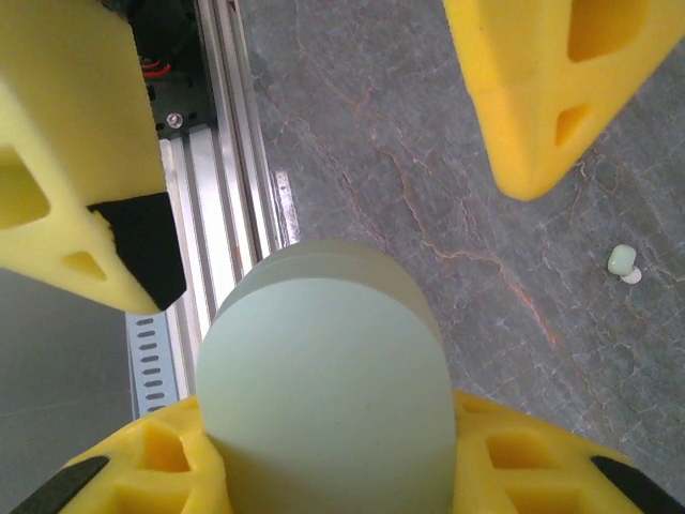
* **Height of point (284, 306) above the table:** 277 millimeters
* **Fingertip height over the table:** 240 millimeters
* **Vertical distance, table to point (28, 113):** 293 millimeters
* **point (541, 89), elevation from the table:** 271 millimeters
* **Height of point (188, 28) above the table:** 17 millimeters
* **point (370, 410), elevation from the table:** 270 millimeters
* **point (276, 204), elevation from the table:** 0 millimeters
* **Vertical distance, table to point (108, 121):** 277 millimeters
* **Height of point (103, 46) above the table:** 277 millimeters
